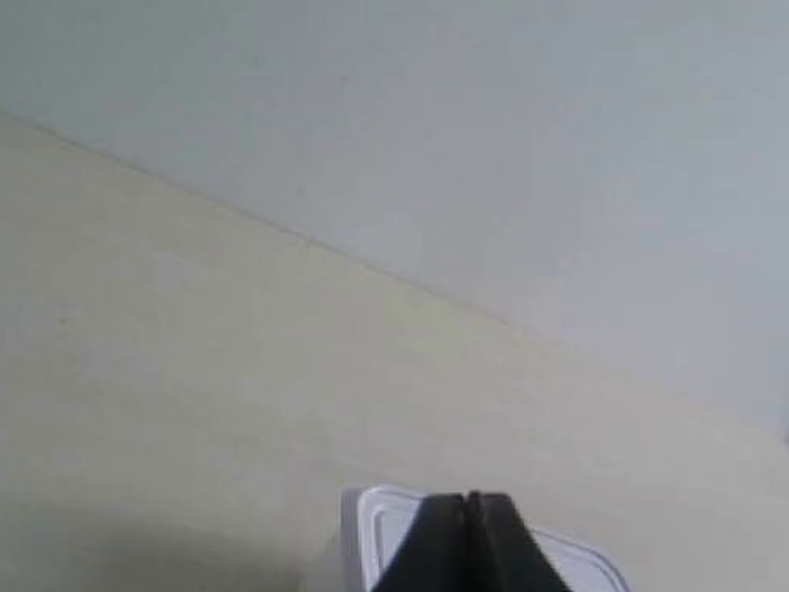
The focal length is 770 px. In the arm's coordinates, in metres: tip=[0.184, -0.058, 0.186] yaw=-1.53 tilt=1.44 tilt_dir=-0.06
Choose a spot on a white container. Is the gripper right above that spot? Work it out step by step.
White container: pixel (385, 539)
Spot straight below the gripper: below the picture
Gap right in the picture ~ 0.070 m
Gap up in the picture ~ 0.174 m
Picture right, in the arm's axes = (cos(yaw), sin(yaw)) = (cos(-1.53), sin(-1.53)) = (0.041, -0.999)
Picture up, in the arm's axes = (-sin(yaw), cos(yaw)) = (0.999, 0.041)
Move = gap right * picture right + gap up * picture up = 0.070 * (0.041, -0.999) + 0.174 * (0.999, 0.041) = (0.177, -0.063) m
New position = tip + move = (0.184, -0.058) + (0.177, -0.063) = (0.361, -0.121) m
Length of the move = sqrt(0.177**2 + (-0.063)**2) = 0.188 m
Lined up (within 0.02 m)? 0.188 >= 0.02, so no
